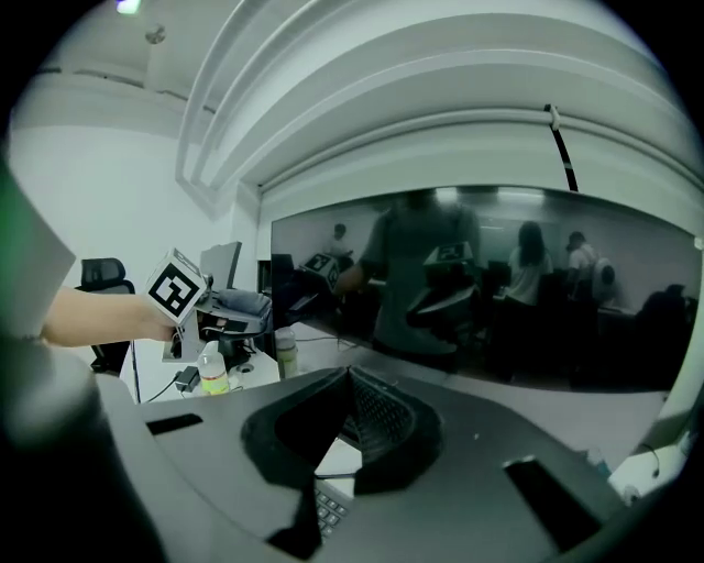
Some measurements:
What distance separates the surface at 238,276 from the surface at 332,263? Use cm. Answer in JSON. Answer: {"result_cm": 124.3}
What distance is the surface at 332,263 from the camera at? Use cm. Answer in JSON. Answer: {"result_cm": 20.5}
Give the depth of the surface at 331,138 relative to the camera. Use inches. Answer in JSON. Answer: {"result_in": 25.4}
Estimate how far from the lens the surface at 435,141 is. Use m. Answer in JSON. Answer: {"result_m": 0.466}
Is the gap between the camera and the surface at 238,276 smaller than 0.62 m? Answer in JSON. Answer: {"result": false}
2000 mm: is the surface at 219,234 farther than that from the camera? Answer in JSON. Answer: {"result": false}
